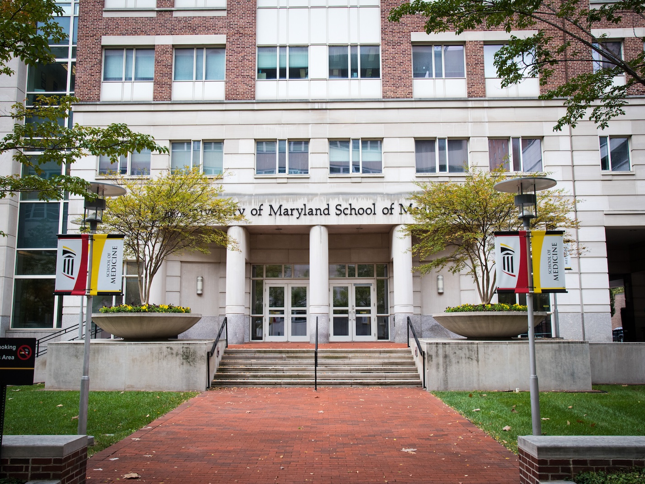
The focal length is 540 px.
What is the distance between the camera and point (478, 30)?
2242 centimetres

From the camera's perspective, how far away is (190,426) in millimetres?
9804

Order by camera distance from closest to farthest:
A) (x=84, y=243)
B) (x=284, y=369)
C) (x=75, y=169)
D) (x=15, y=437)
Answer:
(x=15, y=437) → (x=84, y=243) → (x=284, y=369) → (x=75, y=169)

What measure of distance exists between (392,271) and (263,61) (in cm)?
1015

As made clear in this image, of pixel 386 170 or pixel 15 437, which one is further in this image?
pixel 386 170

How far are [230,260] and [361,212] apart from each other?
534cm

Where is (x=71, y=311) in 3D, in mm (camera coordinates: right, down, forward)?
(-9675, 2684, 20724)

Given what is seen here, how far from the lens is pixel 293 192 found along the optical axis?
2135 centimetres

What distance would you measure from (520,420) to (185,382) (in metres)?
8.28

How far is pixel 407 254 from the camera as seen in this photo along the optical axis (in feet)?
68.1

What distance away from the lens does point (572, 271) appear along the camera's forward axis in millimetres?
21164

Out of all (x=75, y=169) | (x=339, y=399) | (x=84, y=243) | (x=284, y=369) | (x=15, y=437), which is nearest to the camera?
(x=15, y=437)

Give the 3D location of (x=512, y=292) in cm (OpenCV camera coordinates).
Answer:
(289, 77, 836)

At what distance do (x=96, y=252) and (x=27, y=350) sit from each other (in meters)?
2.70

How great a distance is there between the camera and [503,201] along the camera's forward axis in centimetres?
1547

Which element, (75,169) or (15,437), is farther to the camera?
(75,169)

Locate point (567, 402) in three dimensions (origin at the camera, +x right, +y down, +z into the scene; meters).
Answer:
(5.35, 3.50, 12.01)

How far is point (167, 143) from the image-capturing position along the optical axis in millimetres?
21726

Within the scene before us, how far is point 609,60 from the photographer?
10451mm

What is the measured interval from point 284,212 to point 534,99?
36.2 feet

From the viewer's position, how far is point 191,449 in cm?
814

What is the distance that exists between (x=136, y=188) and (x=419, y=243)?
387 inches

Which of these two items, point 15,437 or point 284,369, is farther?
point 284,369
